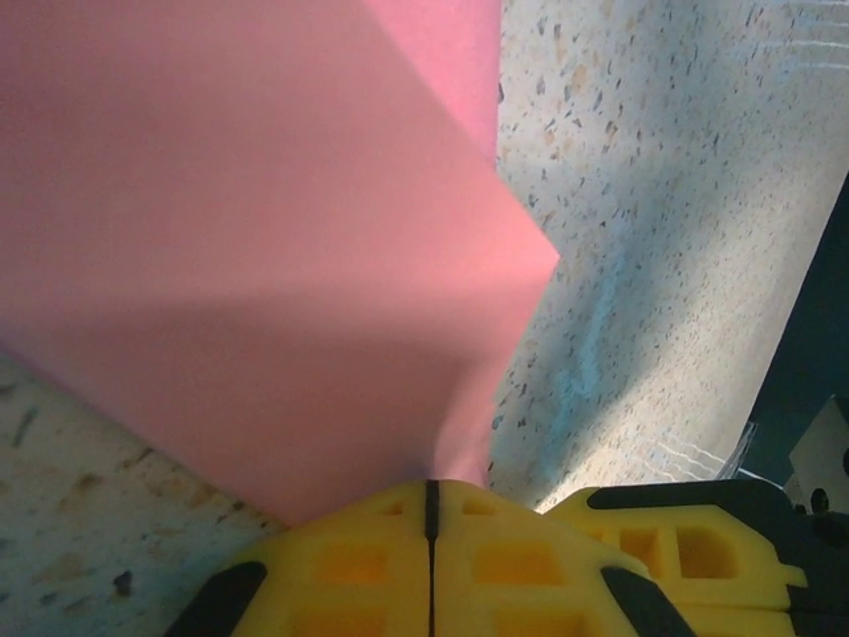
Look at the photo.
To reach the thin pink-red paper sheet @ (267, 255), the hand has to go left.
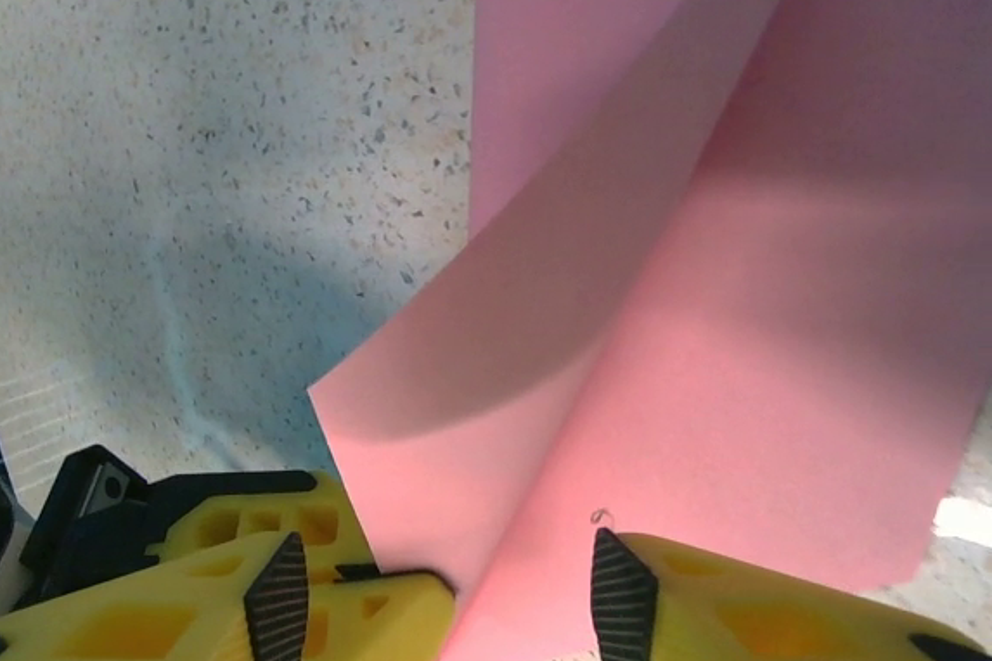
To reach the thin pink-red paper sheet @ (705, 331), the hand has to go right.
